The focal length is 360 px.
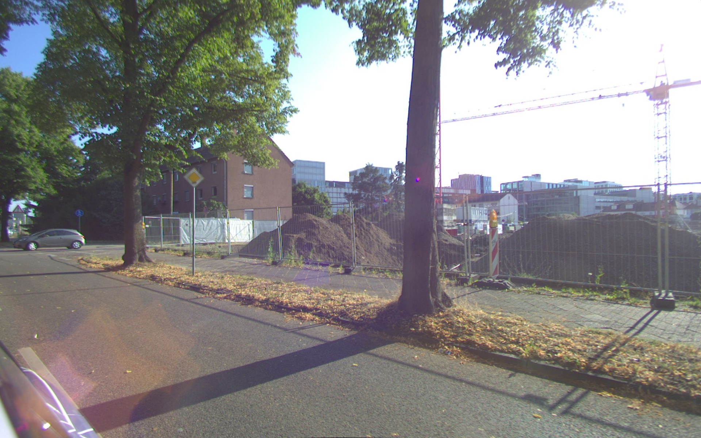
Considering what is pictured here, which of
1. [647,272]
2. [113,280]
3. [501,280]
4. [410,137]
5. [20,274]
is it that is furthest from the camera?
[647,272]

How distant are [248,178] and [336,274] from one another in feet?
113

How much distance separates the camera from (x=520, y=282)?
794 centimetres

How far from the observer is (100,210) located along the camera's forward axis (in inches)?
1466

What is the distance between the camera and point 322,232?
21862 millimetres

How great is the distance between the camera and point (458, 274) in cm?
1865

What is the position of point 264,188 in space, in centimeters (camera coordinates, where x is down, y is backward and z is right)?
(-348, -4403, -971)

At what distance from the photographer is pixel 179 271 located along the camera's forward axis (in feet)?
37.9

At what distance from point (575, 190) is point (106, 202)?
42.2m

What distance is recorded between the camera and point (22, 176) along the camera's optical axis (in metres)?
35.6

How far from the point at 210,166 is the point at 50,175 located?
1925 centimetres

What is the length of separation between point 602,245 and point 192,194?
141ft

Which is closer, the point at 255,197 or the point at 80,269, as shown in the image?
the point at 80,269

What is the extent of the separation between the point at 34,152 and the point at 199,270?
39.4 m

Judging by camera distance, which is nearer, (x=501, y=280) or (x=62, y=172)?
(x=501, y=280)

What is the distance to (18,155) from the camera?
39.2 meters

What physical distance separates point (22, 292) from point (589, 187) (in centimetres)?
1219

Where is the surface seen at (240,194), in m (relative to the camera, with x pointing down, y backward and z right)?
(-2.56, -41.53, -11.88)

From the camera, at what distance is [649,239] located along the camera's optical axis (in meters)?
13.5

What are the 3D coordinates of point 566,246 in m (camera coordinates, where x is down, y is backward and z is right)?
(1.10, -14.33, 8.71)

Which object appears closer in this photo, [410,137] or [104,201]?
[410,137]

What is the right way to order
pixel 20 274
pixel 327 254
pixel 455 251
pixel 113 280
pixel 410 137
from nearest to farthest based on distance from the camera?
1. pixel 410 137
2. pixel 113 280
3. pixel 20 274
4. pixel 327 254
5. pixel 455 251

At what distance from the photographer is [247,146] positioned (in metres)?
16.0
